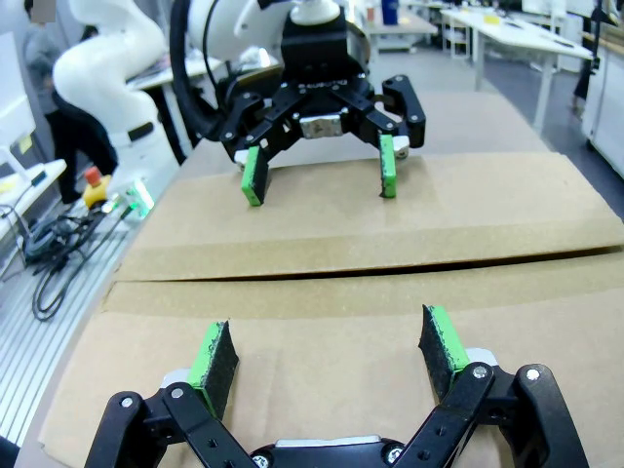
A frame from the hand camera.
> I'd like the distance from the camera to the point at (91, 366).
0.156 meters.
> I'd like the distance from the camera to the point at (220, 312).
0.170 meters.
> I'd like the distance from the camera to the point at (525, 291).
0.152 meters.
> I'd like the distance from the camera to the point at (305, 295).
0.171 meters.
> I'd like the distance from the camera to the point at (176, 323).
0.167 meters.
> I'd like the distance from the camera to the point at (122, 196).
0.667 meters.
